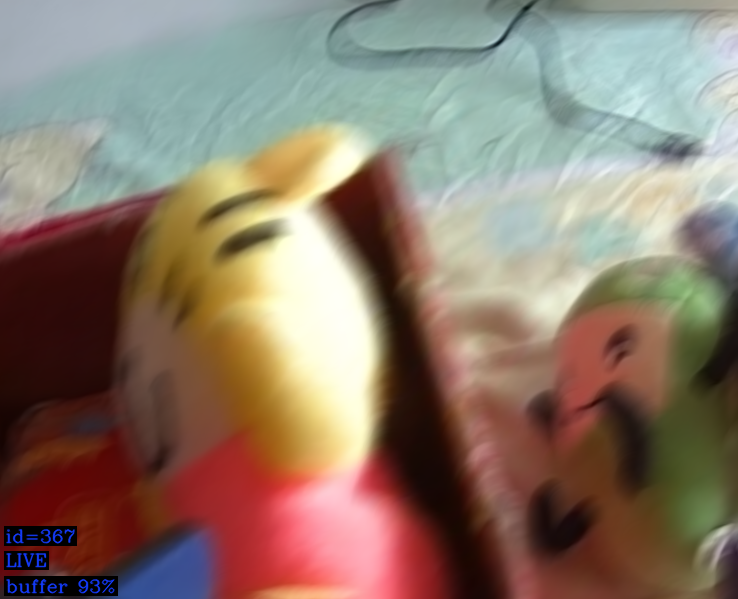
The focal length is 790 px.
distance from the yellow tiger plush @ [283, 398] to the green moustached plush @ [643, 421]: 121 millimetres
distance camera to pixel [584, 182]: 451 millimetres
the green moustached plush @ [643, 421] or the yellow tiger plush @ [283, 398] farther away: the green moustached plush
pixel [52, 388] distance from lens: 326 millimetres
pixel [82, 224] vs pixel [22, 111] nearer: pixel [82, 224]
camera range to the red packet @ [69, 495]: 295 millimetres
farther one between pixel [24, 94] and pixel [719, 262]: pixel [24, 94]
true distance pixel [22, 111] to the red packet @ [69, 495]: 448 millimetres
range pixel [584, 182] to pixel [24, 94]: 495 millimetres
